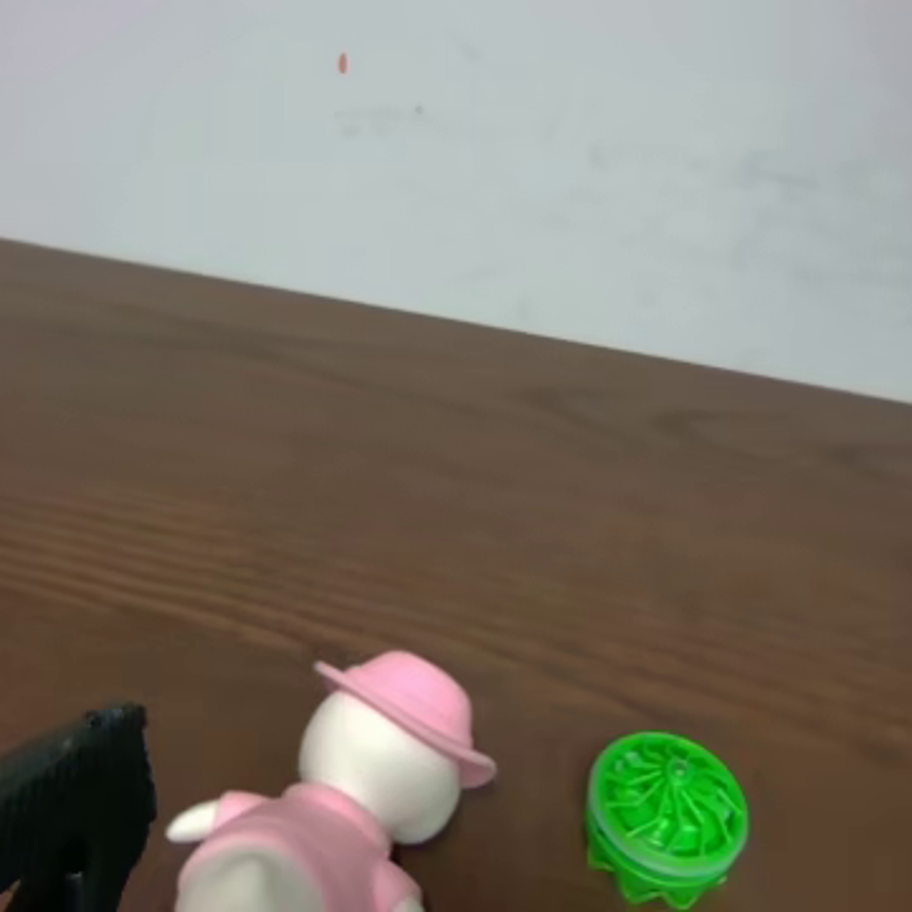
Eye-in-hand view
**Question:** Looking at this photo, what's the depth of the green disc at [665, 814]?
Options: 30mm | 125mm | 61mm | 253mm
**Answer:** 253mm

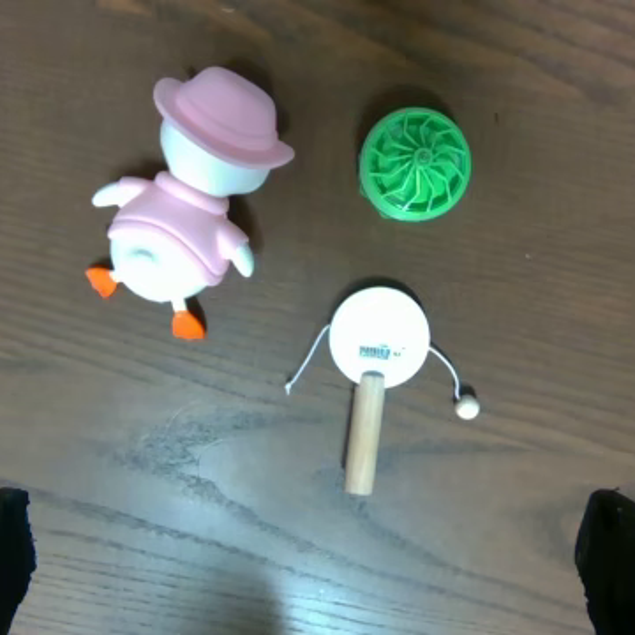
**Question:** Looking at this photo, what's the depth of the pink duck toy at [177, 239]?
Options: 243mm | 441mm
**Answer:** 243mm

